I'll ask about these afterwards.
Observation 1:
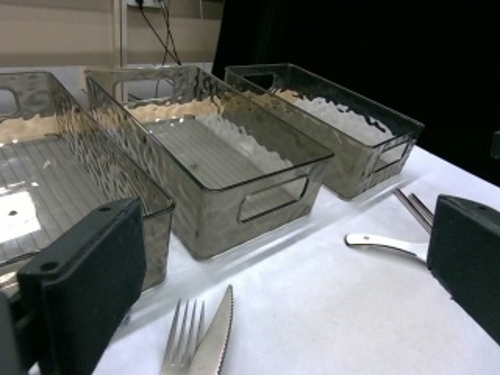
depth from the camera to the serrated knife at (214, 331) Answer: The serrated knife at (214, 331) lies at roughly 22.8 centimetres from the camera.
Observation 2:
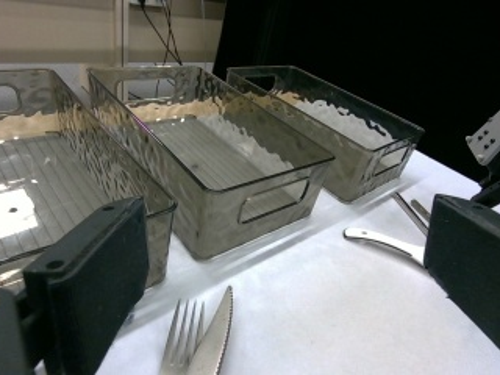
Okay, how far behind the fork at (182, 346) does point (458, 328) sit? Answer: Along the viewing axis, point (458, 328) lies beyond the fork at (182, 346) by 5.7 centimetres.
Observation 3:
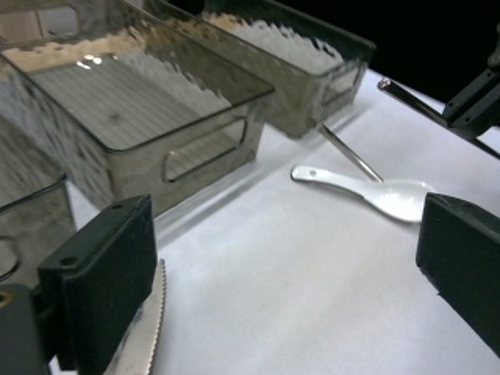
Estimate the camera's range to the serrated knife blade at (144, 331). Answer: The camera is separated from the serrated knife blade at (144, 331) by 18.9 centimetres.
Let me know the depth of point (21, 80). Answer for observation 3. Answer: Point (21, 80) is at a depth of 24.4 centimetres.
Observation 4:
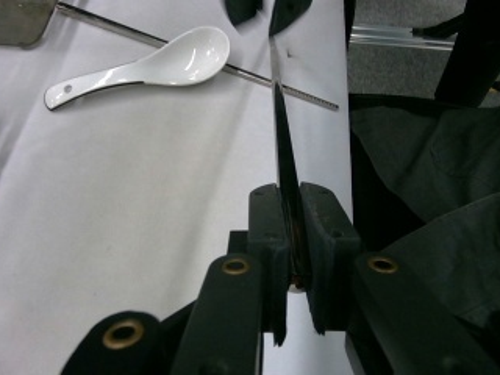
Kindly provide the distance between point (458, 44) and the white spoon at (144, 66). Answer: The segment joining point (458, 44) and the white spoon at (144, 66) has a length of 39.9 centimetres.
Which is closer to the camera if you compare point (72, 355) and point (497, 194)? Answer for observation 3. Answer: From the camera's viewpoint, the closer of point (72, 355) and point (497, 194) is point (72, 355).
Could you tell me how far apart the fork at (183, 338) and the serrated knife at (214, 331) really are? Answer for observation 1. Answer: A string stretched from the fork at (183, 338) to the serrated knife at (214, 331) would measure 2.3 centimetres.
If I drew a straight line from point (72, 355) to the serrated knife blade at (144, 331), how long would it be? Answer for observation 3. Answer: Straight-line distance, point (72, 355) to the serrated knife blade at (144, 331): 13.4 centimetres.
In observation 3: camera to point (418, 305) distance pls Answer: Judging by eye, point (418, 305) is 24.4 centimetres from the camera.
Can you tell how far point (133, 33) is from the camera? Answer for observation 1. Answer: From where the picture was taken, point (133, 33) is about 152.9 centimetres away.
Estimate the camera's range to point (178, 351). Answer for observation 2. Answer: Relative to the camera, point (178, 351) sits at a depth of 22.5 centimetres.
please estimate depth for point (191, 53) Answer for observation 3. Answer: Seen from the camera, point (191, 53) lies at a depth of 33.6 centimetres.
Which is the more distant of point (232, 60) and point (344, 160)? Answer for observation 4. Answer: Of point (232, 60) and point (344, 160), the camera is farther from point (232, 60).
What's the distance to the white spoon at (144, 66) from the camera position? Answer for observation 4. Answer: The camera sees the white spoon at (144, 66) at a depth of 24.3 centimetres.
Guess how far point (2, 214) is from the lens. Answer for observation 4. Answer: Looking through the camera, point (2, 214) is about 20.8 centimetres away.
